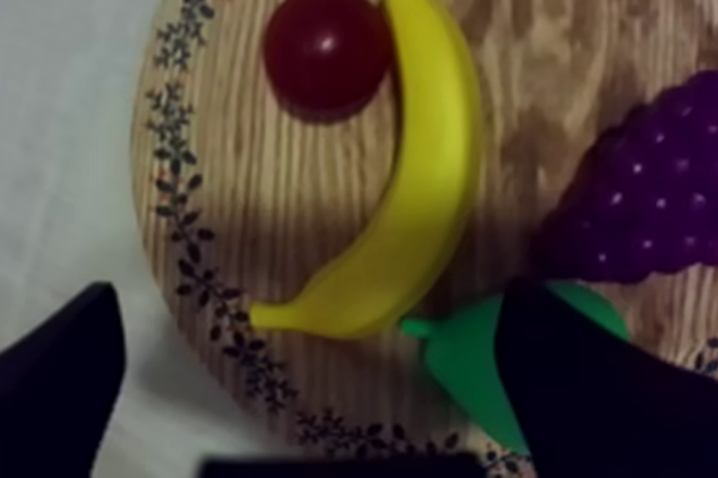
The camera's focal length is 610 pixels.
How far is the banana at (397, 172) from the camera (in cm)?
24.8
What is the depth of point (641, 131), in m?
0.20
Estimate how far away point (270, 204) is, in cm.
27.1
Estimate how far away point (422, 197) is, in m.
0.23
